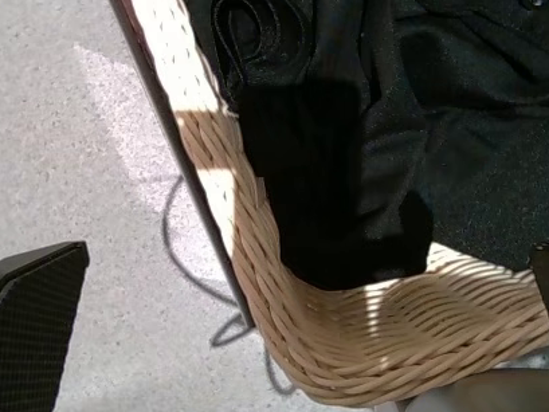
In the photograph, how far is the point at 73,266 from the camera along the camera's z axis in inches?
4.00

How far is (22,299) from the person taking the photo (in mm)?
82

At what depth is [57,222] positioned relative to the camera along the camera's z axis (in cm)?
62.7

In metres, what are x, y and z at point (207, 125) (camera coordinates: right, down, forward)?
(-0.026, -0.031, 0.204)

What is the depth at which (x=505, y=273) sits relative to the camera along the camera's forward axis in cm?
24.5

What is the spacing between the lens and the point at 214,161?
20.5cm

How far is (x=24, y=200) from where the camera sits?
2.065ft

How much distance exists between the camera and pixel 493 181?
0.235 meters

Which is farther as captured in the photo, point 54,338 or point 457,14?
point 457,14

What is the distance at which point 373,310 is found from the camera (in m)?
0.230

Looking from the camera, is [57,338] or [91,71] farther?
[91,71]

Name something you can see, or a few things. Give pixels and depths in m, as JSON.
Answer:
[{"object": "black garment", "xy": [427, 85], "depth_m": 0.212}]

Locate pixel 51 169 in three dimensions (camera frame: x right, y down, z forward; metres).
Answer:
(-0.271, -0.044, 0.627)

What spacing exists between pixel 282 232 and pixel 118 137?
444 millimetres

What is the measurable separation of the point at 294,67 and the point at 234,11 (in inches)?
1.34

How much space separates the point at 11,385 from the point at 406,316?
17.8cm

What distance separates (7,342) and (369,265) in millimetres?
178

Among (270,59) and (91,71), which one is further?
(91,71)
